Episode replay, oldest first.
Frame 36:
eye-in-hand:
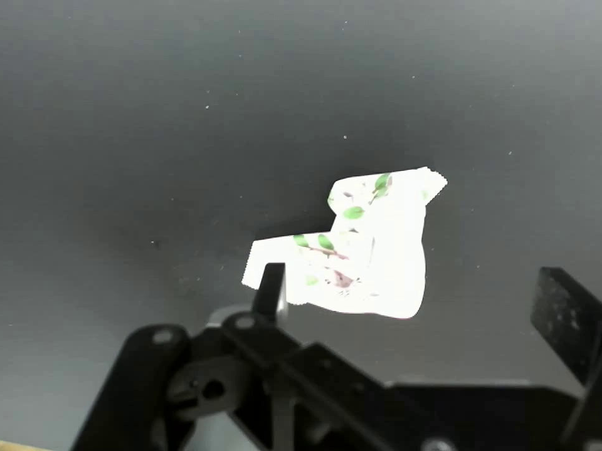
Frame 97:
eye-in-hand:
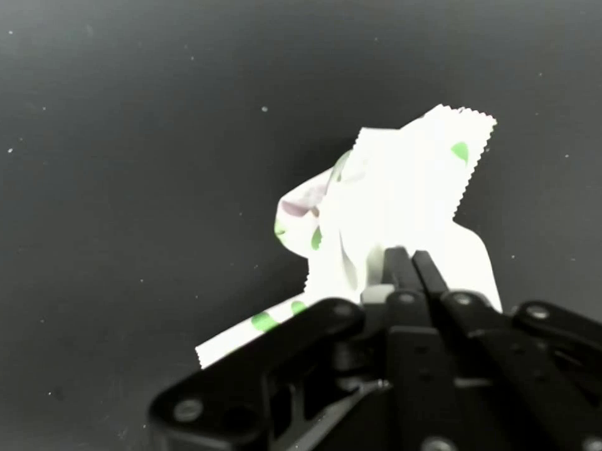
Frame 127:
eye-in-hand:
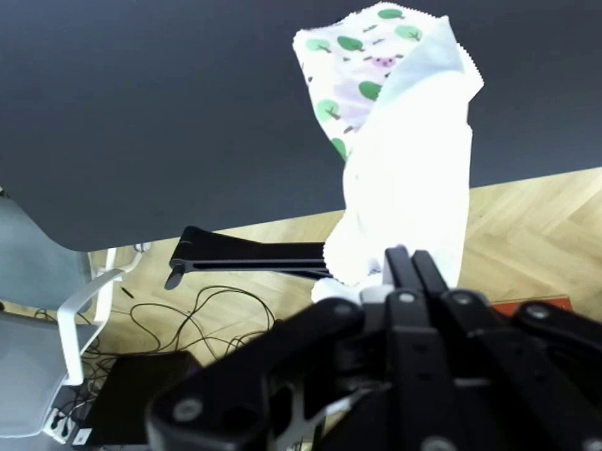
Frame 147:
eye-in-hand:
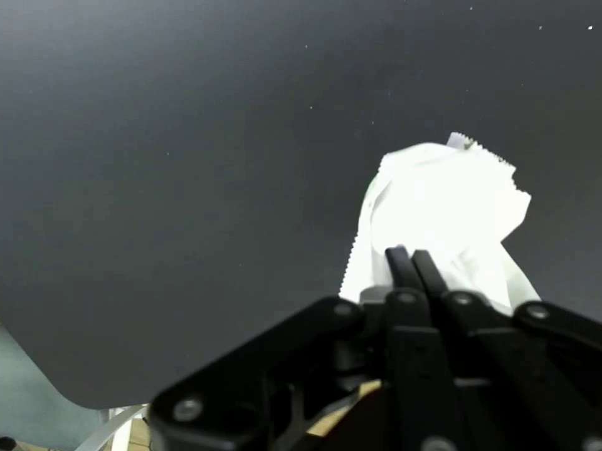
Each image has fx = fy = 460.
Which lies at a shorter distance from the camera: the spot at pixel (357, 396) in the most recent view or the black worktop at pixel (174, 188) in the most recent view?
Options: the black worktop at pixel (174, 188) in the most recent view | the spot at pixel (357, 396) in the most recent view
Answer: the spot at pixel (357, 396) in the most recent view
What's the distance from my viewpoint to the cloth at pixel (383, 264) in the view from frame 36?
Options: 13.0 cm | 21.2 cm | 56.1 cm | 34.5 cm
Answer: 34.5 cm
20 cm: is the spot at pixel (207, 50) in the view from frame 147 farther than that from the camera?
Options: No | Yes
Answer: Yes
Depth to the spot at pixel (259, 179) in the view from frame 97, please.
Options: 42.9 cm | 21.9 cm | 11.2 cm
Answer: 21.9 cm
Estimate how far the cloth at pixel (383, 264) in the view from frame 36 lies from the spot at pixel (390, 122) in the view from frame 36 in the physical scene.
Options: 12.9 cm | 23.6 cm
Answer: 12.9 cm
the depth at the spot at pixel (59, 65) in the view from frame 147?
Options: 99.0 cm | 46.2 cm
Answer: 46.2 cm
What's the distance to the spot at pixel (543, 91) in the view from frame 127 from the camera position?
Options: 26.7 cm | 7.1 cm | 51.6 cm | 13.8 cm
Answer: 51.6 cm
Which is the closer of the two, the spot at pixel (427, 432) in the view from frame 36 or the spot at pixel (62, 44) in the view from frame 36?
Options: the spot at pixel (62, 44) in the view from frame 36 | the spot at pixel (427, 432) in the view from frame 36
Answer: the spot at pixel (427, 432) in the view from frame 36
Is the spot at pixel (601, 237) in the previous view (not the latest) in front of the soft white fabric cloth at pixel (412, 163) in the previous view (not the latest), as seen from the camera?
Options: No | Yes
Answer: No
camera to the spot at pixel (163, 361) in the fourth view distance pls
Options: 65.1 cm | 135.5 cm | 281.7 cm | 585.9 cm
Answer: 65.1 cm
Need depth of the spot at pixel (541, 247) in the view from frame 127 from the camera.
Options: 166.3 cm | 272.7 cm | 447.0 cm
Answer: 166.3 cm
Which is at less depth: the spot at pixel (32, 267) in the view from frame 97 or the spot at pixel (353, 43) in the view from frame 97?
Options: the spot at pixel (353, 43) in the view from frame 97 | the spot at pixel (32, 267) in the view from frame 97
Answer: the spot at pixel (353, 43) in the view from frame 97
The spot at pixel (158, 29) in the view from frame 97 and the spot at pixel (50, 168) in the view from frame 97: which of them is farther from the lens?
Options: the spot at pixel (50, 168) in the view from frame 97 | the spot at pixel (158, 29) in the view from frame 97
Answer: the spot at pixel (50, 168) in the view from frame 97
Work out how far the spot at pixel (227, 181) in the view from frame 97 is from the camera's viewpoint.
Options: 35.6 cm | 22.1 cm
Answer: 22.1 cm
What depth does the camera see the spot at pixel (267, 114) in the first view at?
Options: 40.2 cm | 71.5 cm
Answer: 40.2 cm
